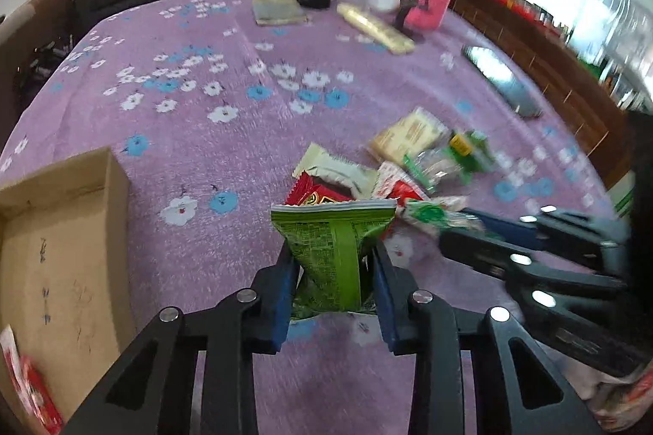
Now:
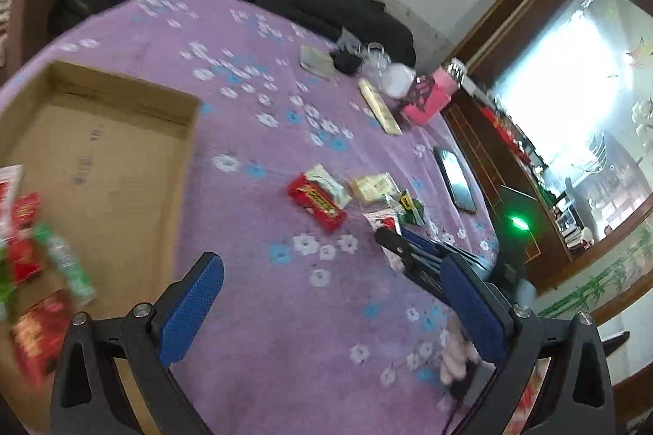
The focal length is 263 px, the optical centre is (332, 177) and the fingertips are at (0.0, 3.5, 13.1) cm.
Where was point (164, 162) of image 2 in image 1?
[100, 250]
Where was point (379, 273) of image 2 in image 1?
[444, 279]
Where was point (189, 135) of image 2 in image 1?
[104, 202]
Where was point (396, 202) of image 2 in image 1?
[446, 153]
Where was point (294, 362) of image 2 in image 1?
out of view
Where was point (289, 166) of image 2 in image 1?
[269, 167]
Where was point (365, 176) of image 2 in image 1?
[387, 128]
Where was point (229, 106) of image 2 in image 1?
[168, 124]
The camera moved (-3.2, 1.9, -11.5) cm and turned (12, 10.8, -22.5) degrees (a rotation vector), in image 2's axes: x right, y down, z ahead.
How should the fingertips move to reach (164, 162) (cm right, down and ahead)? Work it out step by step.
Match in image 1: (100, 250)
Lens distortion: too large to triangulate
Depth by eye: about 20.0 cm
Right of the camera: about -15.0 cm
Down from the camera: about -1.4 cm
Offset = (right, down, depth) - fingertips = (-15.0, -1.4, 20.0) - (0.0, 3.5, 13.1) = (-15.0, -4.9, 6.9) cm
Between the fingers? no
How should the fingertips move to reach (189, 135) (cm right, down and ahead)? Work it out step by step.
Match in image 1: (104, 202)
Lens distortion: too large to triangulate
Depth by eye: about 20.6 cm
Right of the camera: about -12.7 cm
Down from the camera: about -3.7 cm
Offset = (right, down, depth) - fingertips = (-12.7, -3.7, 20.6) - (0.0, 3.5, 13.1) = (-12.7, -7.2, 7.5) cm
Between the fingers? no
